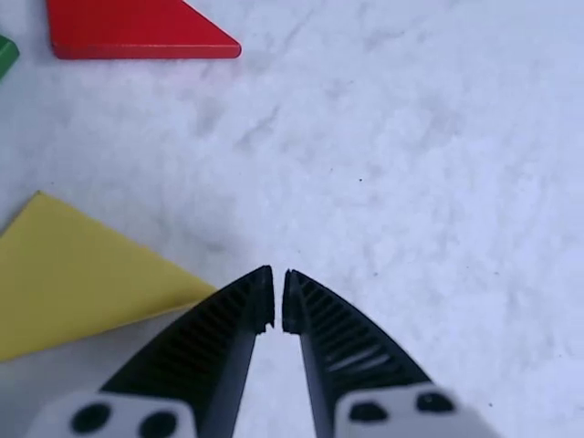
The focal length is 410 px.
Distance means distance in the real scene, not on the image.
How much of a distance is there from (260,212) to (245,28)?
81 millimetres

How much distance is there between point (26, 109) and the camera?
5.64 inches

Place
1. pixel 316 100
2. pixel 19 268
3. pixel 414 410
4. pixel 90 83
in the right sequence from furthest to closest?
pixel 316 100, pixel 90 83, pixel 19 268, pixel 414 410

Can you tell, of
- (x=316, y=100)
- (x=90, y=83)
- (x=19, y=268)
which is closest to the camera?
(x=19, y=268)

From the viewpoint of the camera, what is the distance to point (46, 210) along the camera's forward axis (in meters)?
0.132

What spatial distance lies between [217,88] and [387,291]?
0.352 feet

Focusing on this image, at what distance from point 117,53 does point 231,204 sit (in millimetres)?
70

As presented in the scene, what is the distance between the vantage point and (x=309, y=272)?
0.524ft

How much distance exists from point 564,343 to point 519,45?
157 mm

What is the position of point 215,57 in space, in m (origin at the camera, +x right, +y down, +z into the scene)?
(-0.034, -0.066, 0.167)

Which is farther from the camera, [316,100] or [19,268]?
[316,100]

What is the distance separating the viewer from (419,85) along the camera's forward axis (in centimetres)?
19.8

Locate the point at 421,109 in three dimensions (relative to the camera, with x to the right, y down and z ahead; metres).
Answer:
(0.057, -0.052, 0.195)

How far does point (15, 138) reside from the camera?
0.140 meters

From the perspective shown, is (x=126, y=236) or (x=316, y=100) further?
(x=316, y=100)

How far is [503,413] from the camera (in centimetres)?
17.0

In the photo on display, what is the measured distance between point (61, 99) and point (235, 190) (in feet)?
0.227

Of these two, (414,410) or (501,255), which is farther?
(501,255)

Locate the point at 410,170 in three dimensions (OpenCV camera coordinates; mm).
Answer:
(49, -22, 185)

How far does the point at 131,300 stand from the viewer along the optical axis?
13.5 cm

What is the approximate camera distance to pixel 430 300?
172 millimetres

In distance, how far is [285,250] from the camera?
6.26 inches

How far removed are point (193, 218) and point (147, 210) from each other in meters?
0.016
